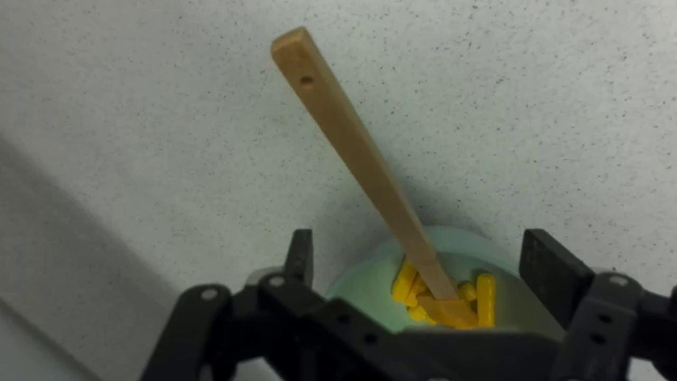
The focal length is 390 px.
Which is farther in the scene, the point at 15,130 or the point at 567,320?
the point at 15,130

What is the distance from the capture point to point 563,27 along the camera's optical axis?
23.5 centimetres

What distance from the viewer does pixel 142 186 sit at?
39.2cm

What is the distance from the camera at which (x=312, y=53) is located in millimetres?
117

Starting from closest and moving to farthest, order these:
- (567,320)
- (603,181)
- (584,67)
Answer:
(567,320)
(584,67)
(603,181)

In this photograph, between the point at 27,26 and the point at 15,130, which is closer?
the point at 27,26

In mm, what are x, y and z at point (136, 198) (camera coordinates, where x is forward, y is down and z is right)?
(402, 6, -211)

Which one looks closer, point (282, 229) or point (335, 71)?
point (335, 71)

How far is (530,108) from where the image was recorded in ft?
0.85

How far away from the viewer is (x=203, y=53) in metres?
0.31

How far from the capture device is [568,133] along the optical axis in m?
0.26

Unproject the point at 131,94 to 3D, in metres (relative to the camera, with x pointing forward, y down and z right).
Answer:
(0.345, -0.086, -0.185)

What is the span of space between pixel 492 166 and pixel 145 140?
306 millimetres

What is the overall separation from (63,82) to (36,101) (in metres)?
0.05

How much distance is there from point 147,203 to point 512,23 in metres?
0.36

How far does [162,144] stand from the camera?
361 millimetres

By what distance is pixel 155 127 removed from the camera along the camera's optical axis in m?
0.35

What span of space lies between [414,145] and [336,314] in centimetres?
21.9

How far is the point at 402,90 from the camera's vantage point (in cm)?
27.8

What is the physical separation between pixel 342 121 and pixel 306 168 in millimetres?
194

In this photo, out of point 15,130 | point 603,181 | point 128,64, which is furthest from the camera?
point 15,130

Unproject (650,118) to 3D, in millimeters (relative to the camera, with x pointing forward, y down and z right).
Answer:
(244, -46, 195)

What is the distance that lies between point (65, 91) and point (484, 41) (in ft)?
1.21
